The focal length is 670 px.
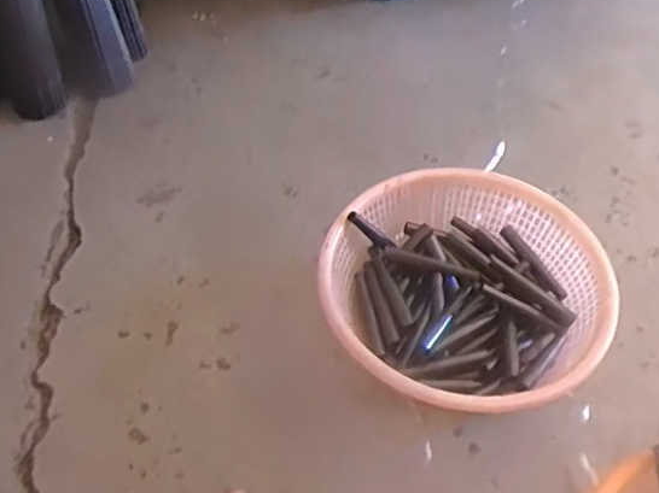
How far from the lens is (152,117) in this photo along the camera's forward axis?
1.306 m

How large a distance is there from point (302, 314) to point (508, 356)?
1.055ft

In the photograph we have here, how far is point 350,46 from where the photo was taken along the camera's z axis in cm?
146.3

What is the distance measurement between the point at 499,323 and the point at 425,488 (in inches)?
10.43

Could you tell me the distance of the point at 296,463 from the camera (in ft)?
2.924

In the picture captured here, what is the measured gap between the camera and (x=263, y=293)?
1.081 meters

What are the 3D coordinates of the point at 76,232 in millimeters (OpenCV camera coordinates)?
(-425, -24, 1131)

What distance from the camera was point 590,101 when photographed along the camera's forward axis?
1.342 m

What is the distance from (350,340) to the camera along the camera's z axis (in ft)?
2.783

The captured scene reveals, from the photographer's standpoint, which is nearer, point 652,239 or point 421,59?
point 652,239

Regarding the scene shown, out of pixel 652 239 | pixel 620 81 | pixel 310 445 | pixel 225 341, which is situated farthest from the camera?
pixel 620 81

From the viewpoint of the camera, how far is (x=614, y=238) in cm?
114.0

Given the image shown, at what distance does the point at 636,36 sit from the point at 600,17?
92 mm

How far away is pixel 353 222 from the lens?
3.310ft

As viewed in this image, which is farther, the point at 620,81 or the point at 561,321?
the point at 620,81

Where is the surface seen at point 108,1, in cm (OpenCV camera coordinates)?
(-42.3, -46.8, 129.6)

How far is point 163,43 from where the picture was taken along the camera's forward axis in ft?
4.693

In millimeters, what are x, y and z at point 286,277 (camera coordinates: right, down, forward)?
(-70, 51, 1100)

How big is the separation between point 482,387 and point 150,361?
0.476 meters

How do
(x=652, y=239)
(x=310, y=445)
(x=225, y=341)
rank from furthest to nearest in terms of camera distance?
(x=652, y=239) → (x=225, y=341) → (x=310, y=445)

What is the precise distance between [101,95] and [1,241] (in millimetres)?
372

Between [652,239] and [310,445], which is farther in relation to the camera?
[652,239]

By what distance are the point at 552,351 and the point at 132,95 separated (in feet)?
3.036
